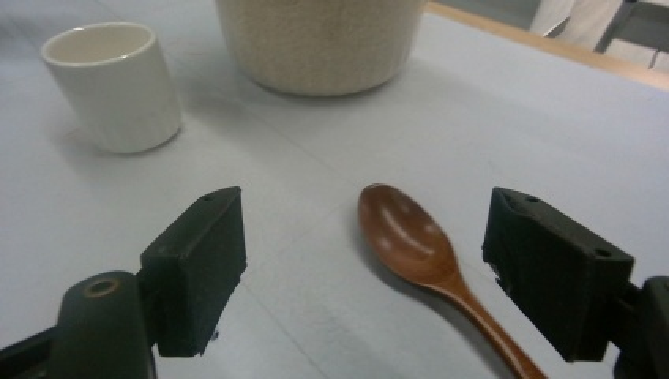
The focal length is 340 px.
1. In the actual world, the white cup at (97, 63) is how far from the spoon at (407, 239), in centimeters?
The distance from the white cup at (97, 63) to the spoon at (407, 239) is 19.6 centimeters.
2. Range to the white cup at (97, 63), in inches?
Looking through the camera, the white cup at (97, 63) is about 7.4 inches away.
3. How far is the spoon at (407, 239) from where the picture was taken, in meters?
Seen from the camera, the spoon at (407, 239) lies at a depth of 0.179 meters.
